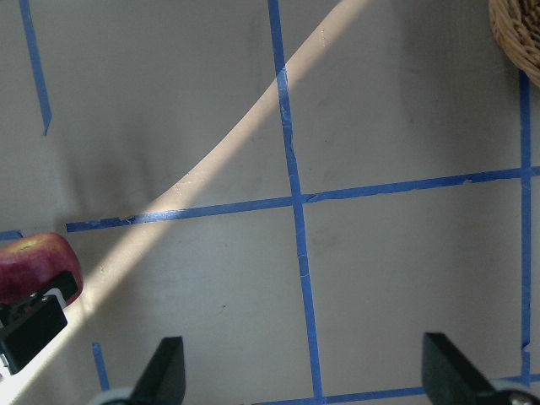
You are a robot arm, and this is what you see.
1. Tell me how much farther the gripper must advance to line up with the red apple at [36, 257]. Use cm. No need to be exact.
19 cm
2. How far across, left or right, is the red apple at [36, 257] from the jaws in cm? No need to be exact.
left: 22 cm
